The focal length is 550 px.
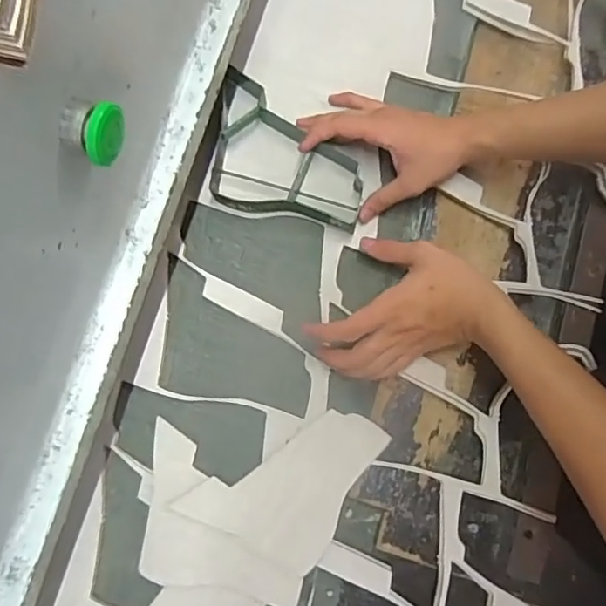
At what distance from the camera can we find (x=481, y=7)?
583mm

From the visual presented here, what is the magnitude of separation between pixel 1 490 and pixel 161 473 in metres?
0.198

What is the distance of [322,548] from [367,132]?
37.7 cm

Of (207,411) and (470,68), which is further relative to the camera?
(470,68)

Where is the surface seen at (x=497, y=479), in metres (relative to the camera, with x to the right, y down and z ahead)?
(0.172, 0.156, 0.489)

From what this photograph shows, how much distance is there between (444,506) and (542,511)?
0.270 ft

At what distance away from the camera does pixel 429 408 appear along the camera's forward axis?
52.6 centimetres

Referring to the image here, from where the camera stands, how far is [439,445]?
519 mm

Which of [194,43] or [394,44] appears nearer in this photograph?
[194,43]

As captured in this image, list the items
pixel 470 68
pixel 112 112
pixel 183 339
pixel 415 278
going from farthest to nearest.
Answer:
pixel 470 68
pixel 183 339
pixel 415 278
pixel 112 112

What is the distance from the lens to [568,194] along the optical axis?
1.836ft

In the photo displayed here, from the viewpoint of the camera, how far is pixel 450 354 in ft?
1.737

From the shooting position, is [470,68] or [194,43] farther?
[470,68]

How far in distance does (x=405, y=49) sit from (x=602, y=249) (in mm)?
286

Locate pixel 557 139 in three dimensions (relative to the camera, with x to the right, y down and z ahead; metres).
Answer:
(0.221, -0.142, 0.479)

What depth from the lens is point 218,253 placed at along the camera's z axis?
0.558 metres

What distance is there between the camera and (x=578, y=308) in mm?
502

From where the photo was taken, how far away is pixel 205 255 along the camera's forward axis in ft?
1.829

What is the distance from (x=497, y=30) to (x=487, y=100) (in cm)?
8.3

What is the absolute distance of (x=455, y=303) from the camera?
47.0cm

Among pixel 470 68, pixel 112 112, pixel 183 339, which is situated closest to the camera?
pixel 112 112

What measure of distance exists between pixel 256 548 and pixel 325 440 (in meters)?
0.109

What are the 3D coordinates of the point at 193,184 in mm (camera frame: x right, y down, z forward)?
(-110, -119, 554)
